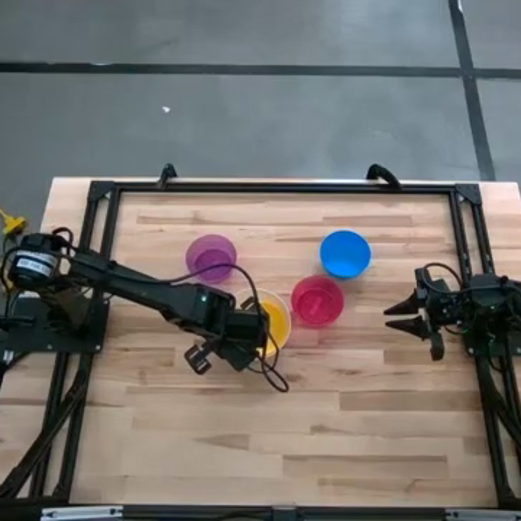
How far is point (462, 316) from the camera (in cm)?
87.4
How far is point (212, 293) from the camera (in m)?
0.762
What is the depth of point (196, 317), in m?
0.734
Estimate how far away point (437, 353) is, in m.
0.849
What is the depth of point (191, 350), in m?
0.904
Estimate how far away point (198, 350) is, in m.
0.901
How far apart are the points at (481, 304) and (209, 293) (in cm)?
47.4
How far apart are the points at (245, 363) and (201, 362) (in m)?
0.092
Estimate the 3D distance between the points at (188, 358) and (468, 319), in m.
0.542
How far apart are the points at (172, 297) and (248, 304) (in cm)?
21.7
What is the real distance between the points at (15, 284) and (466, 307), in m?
0.768
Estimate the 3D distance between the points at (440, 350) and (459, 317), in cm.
8.3
